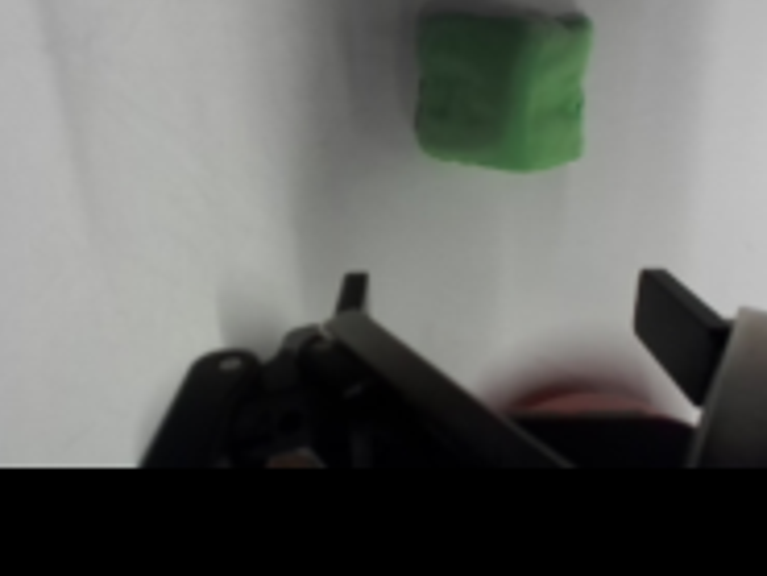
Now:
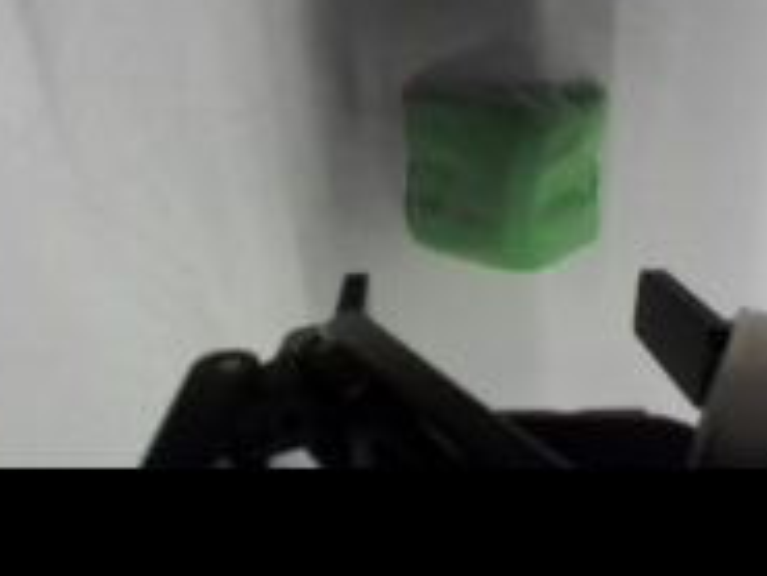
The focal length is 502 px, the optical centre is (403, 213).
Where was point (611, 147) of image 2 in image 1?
[594, 74]
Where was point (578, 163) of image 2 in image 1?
[567, 82]
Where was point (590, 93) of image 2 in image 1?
[577, 20]
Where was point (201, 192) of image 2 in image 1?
[235, 102]
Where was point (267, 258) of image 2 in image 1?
[291, 167]
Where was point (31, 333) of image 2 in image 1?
[72, 231]
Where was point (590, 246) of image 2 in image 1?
[575, 165]
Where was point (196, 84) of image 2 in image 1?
[237, 3]
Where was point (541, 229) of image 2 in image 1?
[534, 133]
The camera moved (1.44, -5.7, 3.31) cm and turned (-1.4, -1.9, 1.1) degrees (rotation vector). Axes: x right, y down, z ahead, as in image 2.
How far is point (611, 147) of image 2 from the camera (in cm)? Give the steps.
Match in image 1: (594, 74)
Lens distortion: small
Without the rotation = (594, 74) rotated by (1.4, 1.9, -1.1) degrees = (612, 55)
Disparity in y = 55 - 147 = -92 px
Pixels from centre = 55 - 213 = -158 px
Depth = (focal length * move down - pixels from centre * move ahead) / disparity = (502 * (-5.7) - (-158) * 3.31) / (-92) = (-2861.4 - (-522.98)) / (-92) = -2338.42 / (-92) = 25.4 cm
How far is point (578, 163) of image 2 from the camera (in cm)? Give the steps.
Match in image 1: (567, 82)
Lens distortion: small
Without the rotation = (567, 82) rotated by (1.4, 1.9, -1.1) degrees = (584, 64)
Disparity in y = 64 - 163 = -99 px
Pixels from centre = 64 - 213 = -149 px
Depth = (focal length * move down - pixels from centre * move ahead) / disparity = (502 * (-5.7) - (-149) * 3.31) / (-99) = (-2861.4 - (-493.19)) / (-99) = -2368.21 / (-99) = 23.9 cm
